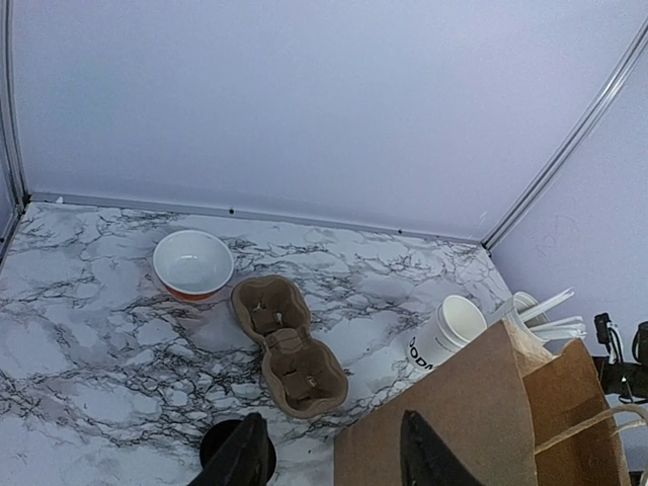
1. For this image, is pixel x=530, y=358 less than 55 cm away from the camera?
Yes.
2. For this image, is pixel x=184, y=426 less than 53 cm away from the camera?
Yes.
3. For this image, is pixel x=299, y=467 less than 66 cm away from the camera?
Yes.
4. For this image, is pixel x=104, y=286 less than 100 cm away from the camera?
Yes.
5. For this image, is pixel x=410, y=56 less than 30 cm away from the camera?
No.
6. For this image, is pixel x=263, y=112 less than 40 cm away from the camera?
No.
